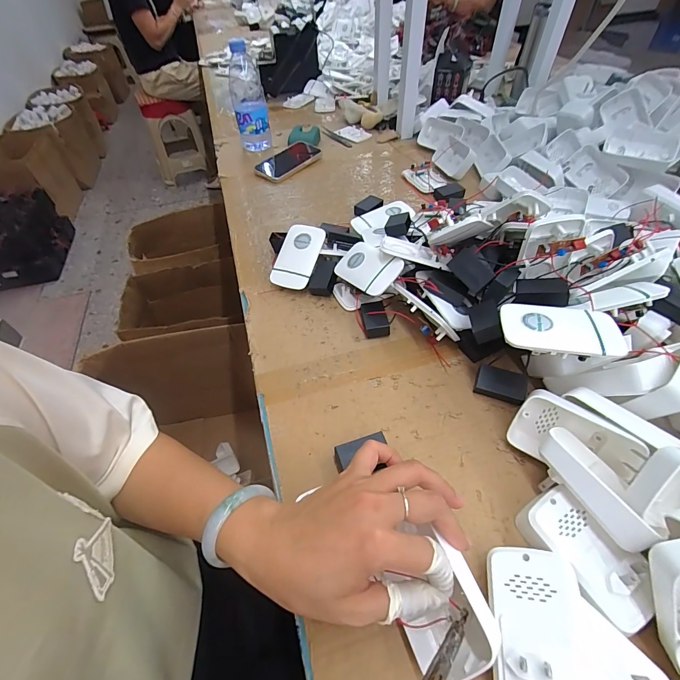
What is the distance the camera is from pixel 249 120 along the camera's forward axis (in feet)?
2.502

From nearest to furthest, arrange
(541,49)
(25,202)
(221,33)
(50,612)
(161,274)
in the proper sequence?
(50,612), (541,49), (161,274), (25,202), (221,33)

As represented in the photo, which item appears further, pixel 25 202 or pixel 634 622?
pixel 25 202

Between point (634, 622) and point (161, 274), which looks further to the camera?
point (161, 274)

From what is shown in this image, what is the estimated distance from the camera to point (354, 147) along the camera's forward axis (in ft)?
2.719

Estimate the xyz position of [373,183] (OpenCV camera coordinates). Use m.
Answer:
(0.067, -0.309, 0.704)

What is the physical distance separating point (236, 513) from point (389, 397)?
0.629 feet

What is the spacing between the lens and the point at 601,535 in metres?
0.269

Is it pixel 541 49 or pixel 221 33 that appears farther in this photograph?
pixel 221 33

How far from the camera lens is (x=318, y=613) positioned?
21.4 centimetres

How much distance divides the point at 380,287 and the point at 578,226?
21.2 cm

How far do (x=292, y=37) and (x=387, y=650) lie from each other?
1.312 m

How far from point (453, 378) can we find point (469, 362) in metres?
0.031

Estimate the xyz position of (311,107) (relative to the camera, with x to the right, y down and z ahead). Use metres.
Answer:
(-0.084, -0.688, 1.052)

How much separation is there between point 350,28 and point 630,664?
6.467 feet

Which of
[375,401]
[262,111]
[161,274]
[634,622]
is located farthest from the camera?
[161,274]

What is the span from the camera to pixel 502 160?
660 millimetres

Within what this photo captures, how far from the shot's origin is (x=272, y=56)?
1.049m

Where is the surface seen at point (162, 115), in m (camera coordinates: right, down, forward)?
(-1.020, -1.289, 2.041)

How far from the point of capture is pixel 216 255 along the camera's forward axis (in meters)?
1.206

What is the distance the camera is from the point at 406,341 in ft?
1.430

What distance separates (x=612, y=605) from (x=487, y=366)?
20.7cm

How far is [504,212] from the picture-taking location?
41.8 cm
